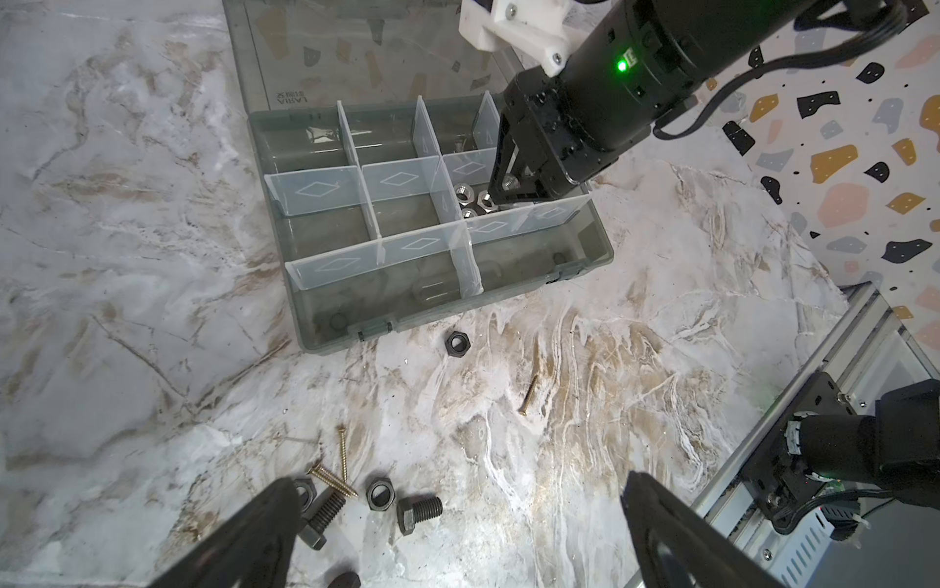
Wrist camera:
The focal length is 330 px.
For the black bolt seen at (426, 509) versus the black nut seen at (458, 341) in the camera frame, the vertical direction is down.
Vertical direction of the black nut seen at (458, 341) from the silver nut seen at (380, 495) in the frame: up
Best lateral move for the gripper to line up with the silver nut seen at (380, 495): left.
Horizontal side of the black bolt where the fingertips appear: right
